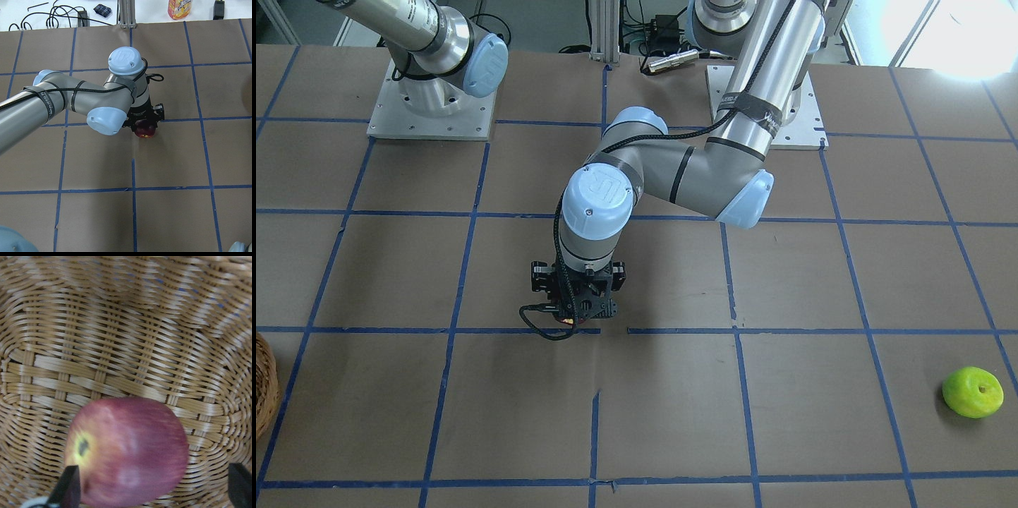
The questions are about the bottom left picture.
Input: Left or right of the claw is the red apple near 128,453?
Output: left
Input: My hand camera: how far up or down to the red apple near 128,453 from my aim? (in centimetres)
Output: up: 1.3 cm
